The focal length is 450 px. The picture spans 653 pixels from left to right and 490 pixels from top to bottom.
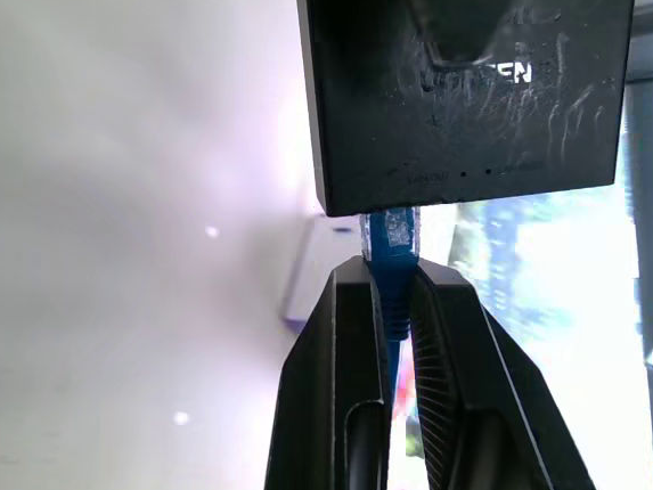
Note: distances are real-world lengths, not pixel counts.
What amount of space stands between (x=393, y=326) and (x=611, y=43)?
0.196 ft

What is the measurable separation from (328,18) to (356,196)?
25 mm

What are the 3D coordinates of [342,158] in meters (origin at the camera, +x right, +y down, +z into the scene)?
(0.002, -0.013, 0.067)

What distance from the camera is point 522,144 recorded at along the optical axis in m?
0.07

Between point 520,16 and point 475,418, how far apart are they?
57 mm

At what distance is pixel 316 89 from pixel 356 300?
0.110ft

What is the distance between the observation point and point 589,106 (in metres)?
0.07

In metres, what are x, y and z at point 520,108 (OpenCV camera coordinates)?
(0.029, -0.021, 0.068)

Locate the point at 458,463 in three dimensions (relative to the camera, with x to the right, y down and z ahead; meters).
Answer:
(0.019, 0.031, 0.064)

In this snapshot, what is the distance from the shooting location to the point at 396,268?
87 mm

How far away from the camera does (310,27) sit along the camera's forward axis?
2.39 inches

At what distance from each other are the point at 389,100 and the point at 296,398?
44 mm

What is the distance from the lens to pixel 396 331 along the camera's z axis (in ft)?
0.30

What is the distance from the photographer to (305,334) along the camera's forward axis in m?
0.07

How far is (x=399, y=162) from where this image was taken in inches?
2.68

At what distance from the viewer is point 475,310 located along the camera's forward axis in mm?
72

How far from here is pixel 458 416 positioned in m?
0.06

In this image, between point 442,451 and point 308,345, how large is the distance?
0.083 feet
